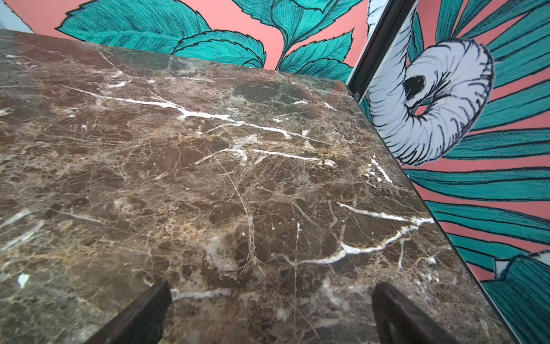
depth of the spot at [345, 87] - 403 millimeters.
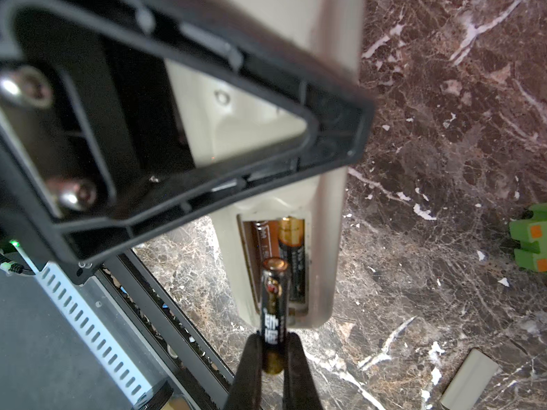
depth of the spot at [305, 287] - 99 millimeters.
